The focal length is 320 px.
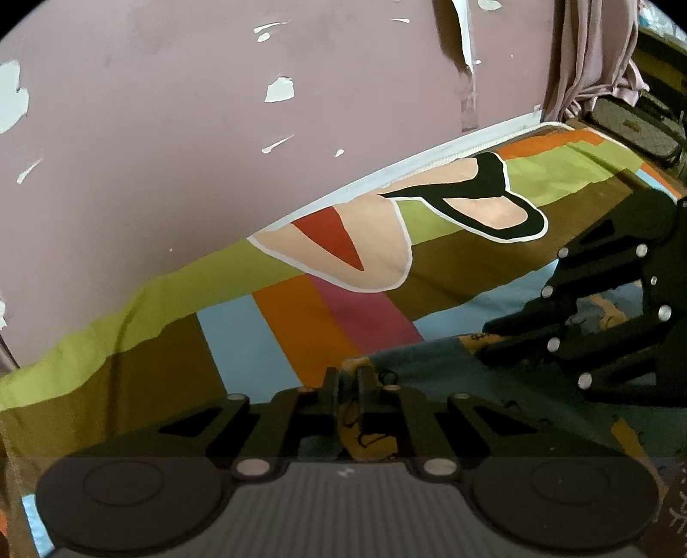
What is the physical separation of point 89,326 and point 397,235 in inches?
10.20

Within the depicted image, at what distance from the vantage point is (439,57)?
0.939 feet

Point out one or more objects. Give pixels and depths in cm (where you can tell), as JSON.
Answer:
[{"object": "bedsheet", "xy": [275, 326], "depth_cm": 19.8}, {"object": "mauve curtain", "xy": [588, 56]}, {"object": "mauve wall", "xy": [172, 129], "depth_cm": 19.4}]

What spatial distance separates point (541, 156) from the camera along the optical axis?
0.34 meters

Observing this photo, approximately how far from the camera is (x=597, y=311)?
0.19m

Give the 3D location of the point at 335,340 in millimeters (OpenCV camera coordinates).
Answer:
(-6, 26, 196)

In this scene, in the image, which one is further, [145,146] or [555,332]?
[145,146]

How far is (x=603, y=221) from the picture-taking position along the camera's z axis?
136 mm

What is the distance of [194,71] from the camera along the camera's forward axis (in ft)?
0.57

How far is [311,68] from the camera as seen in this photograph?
0.23m

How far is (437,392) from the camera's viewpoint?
163 millimetres

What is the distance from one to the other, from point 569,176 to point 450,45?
22.1 cm

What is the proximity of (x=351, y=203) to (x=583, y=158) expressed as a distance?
35.7cm

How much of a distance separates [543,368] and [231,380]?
0.19m

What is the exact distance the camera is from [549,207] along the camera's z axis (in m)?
0.28

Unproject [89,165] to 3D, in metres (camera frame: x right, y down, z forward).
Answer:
(-0.192, -0.099, 0.165)

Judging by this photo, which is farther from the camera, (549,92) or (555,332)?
(549,92)

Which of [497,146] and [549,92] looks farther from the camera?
[549,92]
